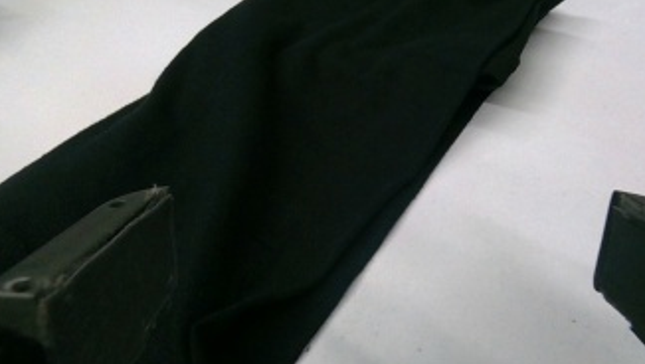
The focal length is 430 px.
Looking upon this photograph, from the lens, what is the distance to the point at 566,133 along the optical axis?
7.89 inches

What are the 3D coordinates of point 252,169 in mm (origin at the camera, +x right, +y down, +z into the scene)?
(-35, -7, 219)

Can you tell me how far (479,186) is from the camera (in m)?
0.192

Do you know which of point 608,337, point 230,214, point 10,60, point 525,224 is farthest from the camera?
point 10,60

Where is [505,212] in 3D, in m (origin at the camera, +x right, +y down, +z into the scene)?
(0.078, 0.013, 0.181)

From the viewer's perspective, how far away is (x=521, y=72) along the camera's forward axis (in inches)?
9.26

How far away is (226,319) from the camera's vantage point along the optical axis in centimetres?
16.9

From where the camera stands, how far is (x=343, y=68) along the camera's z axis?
26.1 centimetres

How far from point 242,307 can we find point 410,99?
0.137 m

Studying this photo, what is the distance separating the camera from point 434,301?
0.163 m

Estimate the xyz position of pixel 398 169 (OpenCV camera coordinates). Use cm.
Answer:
(3.7, -0.6, 20.4)

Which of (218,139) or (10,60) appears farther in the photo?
(10,60)

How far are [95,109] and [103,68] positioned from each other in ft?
0.175

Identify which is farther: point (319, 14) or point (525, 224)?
point (319, 14)

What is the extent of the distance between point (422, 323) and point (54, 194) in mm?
192

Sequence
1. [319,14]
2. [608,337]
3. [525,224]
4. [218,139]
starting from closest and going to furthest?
[608,337] < [525,224] < [218,139] < [319,14]

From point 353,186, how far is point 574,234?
9.5 centimetres

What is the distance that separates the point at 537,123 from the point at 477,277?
92mm

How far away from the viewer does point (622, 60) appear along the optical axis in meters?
0.226

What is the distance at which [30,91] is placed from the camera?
32.5cm

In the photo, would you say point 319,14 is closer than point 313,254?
No

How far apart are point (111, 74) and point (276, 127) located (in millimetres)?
162

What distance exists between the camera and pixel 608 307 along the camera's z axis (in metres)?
0.148
